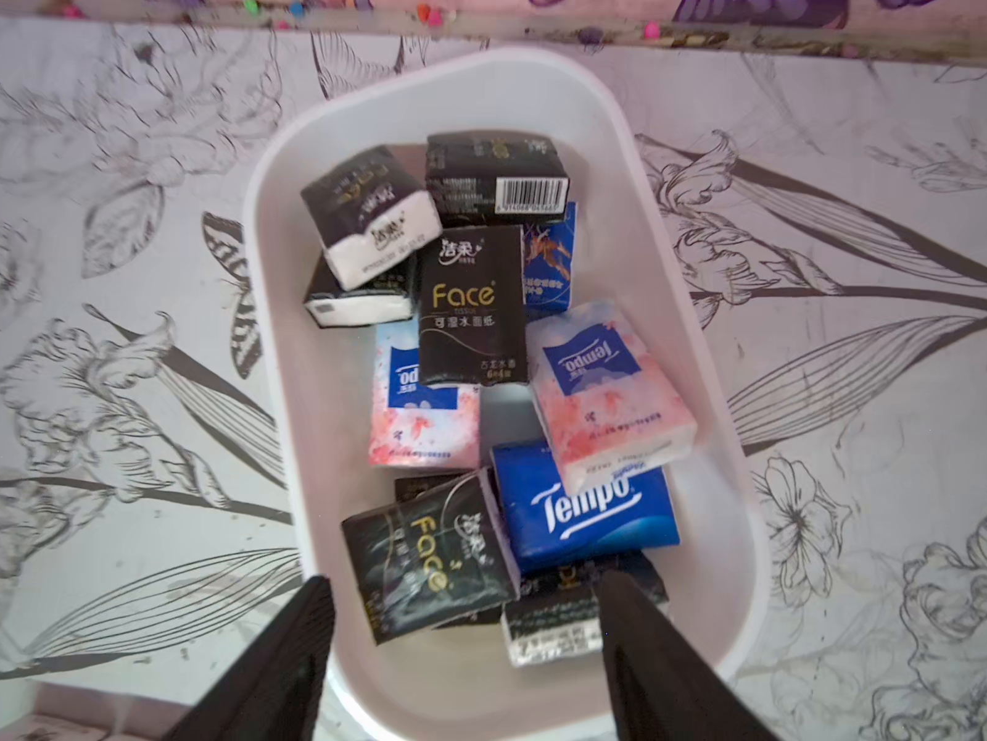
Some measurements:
Prompt: Is the blue packet at <583, 512> less than 6 cm from the gripper's fingertips?
Options: Yes | No
Response: No

Prompt: If I wanted my jaws lined up with the box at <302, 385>, how far would I slide sideways?
Options: left: 7.0 cm | right: 7.0 cm
Response: left: 7.0 cm

Prompt: State the distance between the gripper fingertips and the barcode.
Options: 7.3 cm | 15.1 cm | 10.5 cm
Response: 15.1 cm

Prompt: Estimate the distance from the fingertips to the tilted black packet at <429, 557>.
Options: 3.8 cm | 7.7 cm
Response: 7.7 cm

